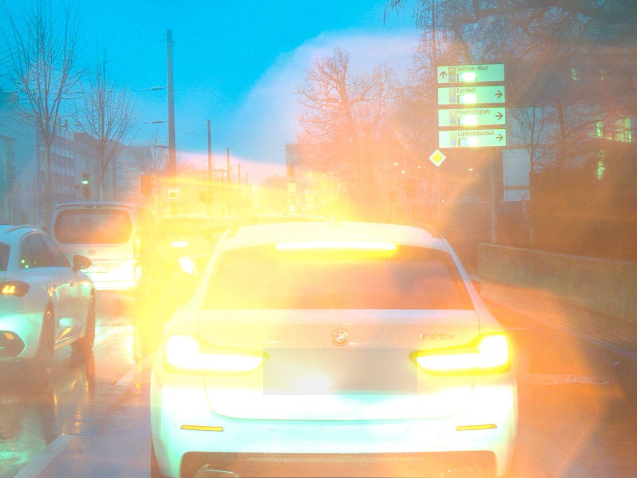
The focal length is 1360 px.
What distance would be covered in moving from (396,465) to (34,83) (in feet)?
99.0

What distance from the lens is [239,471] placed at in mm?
6072

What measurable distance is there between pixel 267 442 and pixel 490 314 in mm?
1153

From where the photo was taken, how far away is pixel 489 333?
20.2 feet

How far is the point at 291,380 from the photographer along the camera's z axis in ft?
19.6

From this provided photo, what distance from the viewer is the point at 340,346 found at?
241 inches

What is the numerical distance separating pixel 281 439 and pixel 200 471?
15.4 inches

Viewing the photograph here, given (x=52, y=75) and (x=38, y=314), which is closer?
(x=38, y=314)

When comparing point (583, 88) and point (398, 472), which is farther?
point (583, 88)

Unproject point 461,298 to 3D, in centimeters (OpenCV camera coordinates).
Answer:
(65, 27, 620)

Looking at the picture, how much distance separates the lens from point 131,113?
145ft

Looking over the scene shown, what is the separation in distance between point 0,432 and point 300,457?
6.51 metres

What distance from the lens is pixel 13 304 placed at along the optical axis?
39.4 feet

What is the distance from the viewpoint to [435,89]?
118 feet

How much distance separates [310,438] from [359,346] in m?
0.46

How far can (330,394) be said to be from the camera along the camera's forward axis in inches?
242

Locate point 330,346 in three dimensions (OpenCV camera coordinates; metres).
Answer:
(0.05, 0.48, 6.11)

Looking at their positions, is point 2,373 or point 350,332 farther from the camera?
point 2,373

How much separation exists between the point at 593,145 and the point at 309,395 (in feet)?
99.5

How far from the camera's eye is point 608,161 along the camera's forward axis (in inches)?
1162

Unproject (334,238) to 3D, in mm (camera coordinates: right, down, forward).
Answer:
(74, -3, 6353)

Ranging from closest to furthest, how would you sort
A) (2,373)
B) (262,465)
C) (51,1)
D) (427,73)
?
(262,465)
(2,373)
(51,1)
(427,73)

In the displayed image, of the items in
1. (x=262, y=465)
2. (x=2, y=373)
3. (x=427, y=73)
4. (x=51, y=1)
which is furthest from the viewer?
(x=427, y=73)
